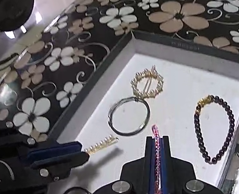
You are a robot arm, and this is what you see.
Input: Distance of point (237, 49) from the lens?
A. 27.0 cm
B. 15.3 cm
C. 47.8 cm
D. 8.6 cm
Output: A. 27.0 cm
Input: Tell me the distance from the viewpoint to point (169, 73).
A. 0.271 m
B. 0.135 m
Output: A. 0.271 m
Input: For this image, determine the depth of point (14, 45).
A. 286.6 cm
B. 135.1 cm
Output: B. 135.1 cm
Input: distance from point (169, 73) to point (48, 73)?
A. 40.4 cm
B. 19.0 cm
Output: B. 19.0 cm
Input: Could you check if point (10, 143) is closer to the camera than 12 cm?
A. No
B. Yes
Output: A. No
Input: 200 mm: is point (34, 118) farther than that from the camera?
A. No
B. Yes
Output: B. Yes
